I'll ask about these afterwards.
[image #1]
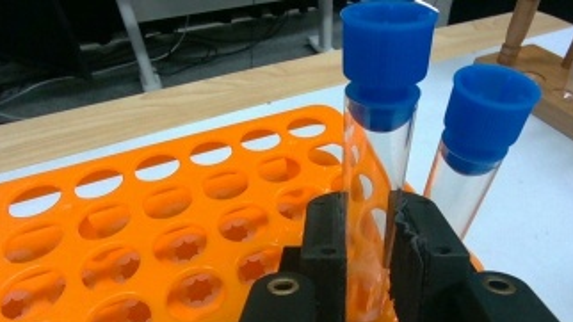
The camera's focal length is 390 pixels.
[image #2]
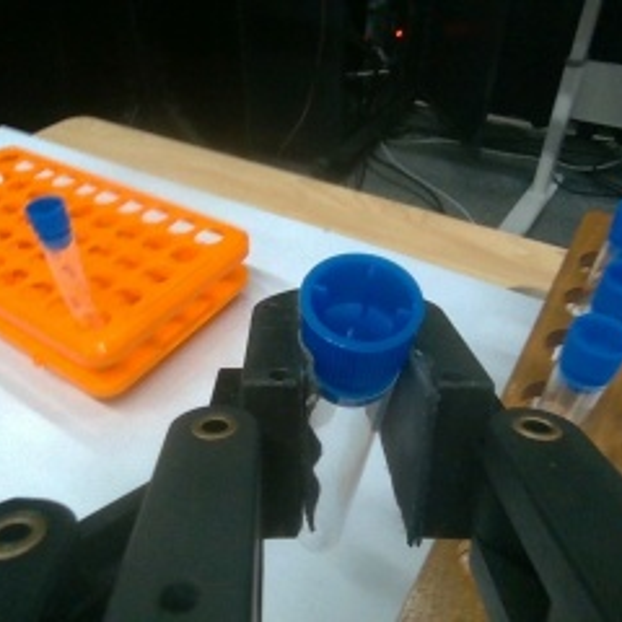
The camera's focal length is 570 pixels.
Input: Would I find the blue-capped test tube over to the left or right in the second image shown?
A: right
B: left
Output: B
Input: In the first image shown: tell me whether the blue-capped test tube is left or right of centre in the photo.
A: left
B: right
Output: B
